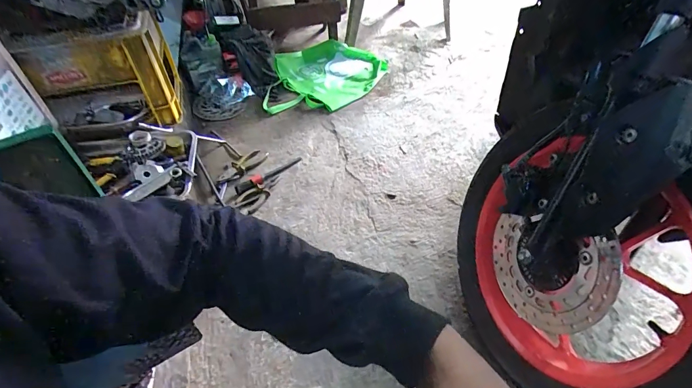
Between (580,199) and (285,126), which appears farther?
(285,126)

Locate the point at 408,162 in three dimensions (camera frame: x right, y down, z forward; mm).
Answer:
(188, -95, 1143)

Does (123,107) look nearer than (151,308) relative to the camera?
No

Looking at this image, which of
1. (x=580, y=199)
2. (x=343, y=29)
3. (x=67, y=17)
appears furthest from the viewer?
(x=343, y=29)

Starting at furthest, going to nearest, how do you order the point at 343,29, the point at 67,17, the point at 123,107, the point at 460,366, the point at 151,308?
the point at 343,29 → the point at 123,107 → the point at 67,17 → the point at 151,308 → the point at 460,366

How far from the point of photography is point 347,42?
1592 millimetres

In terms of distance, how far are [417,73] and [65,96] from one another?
3.773ft

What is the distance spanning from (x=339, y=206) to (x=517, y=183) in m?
0.484

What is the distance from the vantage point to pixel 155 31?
3.231 ft

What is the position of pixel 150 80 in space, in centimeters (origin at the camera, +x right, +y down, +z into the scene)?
(-48.9, -28.3, 93.9)

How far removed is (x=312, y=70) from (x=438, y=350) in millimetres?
1396

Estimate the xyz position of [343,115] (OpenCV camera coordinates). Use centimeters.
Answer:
(-1.0, -27.3, 129.9)

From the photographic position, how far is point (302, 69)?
1.536m

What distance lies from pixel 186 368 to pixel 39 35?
779mm

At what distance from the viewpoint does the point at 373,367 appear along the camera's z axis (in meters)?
0.726

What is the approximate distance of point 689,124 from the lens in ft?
1.334

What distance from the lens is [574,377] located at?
0.559 metres

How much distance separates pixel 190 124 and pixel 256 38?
379 mm

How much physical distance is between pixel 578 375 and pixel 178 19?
136.2 cm

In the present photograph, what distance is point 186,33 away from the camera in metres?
1.213

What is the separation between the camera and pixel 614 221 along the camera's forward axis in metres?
0.490

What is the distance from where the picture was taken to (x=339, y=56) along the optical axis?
1.497 metres

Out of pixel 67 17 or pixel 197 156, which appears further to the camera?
pixel 197 156
